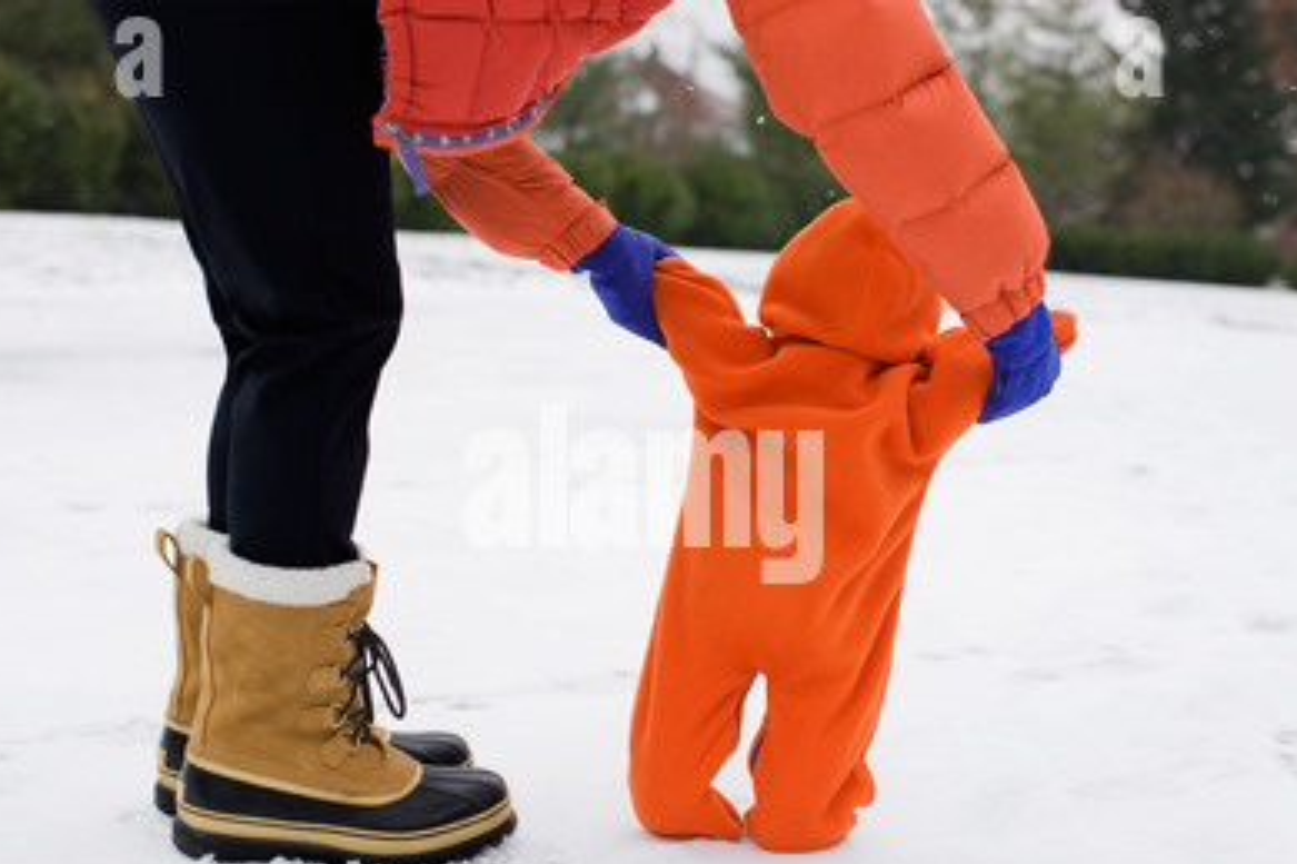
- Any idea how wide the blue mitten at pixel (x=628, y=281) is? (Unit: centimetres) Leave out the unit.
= 10
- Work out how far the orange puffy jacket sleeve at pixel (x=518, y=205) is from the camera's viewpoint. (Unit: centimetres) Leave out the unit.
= 202
